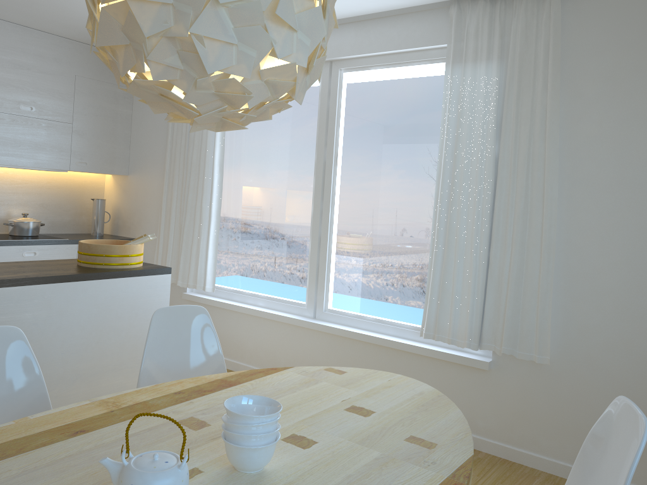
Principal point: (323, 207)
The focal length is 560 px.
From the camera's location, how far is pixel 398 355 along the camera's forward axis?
3673mm

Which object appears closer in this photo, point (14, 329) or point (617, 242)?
point (14, 329)

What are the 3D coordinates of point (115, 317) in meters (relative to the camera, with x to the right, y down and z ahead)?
(-1.18, 0.63, 3.17)

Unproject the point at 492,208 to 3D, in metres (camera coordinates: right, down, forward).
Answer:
(1.00, 0.01, 3.30)

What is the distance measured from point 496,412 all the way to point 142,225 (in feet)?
11.7

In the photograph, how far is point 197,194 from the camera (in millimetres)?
4720

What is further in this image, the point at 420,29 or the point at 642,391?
the point at 420,29

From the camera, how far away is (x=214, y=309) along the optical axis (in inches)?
185

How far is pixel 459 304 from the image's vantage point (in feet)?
10.9

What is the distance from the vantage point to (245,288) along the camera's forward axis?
463 centimetres

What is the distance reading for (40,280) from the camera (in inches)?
111

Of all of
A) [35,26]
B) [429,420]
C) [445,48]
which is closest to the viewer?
[429,420]

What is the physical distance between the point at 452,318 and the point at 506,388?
497 mm

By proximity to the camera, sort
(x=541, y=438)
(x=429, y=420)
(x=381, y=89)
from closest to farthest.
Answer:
(x=429, y=420) → (x=541, y=438) → (x=381, y=89)

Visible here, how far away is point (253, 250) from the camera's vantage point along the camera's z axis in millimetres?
4591

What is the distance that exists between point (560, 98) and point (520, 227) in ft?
2.47

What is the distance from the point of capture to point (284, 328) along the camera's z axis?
4246 millimetres

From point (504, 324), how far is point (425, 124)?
1.38 m

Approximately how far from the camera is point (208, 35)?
119cm

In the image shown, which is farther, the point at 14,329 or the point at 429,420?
the point at 14,329

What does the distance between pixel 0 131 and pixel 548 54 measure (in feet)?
13.4

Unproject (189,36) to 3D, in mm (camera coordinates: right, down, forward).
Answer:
(-285, -362, 1189)

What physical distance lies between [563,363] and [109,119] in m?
4.34
